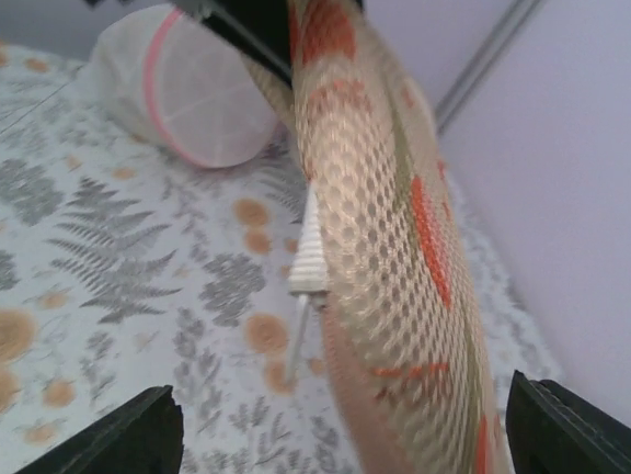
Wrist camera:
Report the laundry bag seen at column 371, row 250's offset above or below the gripper's aim line in the gripper's own frame. -> The up/down offset of the laundry bag seen at column 371, row 250 from the tool axis, in the gripper's own frame, is 3.5 cm up.
Could you work out how far sideways the hand has to go to line up with the laundry bag seen at column 371, row 250? -> The side offset from the fingertips to the laundry bag seen at column 371, row 250 works out to 0.3 cm right.
